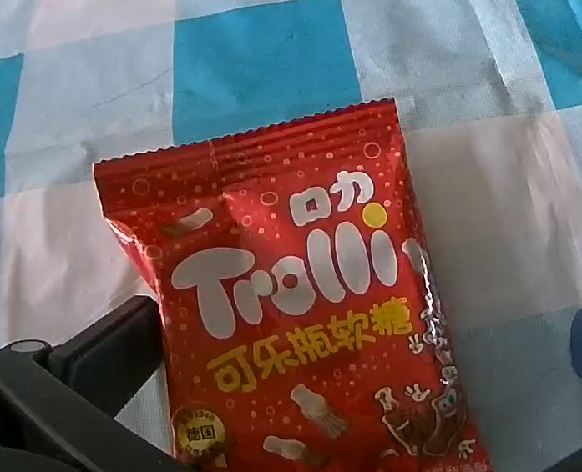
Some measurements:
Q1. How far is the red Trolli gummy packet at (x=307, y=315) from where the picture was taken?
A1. About 14.0 centimetres.

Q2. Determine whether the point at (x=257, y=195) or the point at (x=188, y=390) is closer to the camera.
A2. The point at (x=188, y=390).

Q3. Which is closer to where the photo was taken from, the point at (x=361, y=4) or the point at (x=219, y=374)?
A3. The point at (x=219, y=374).

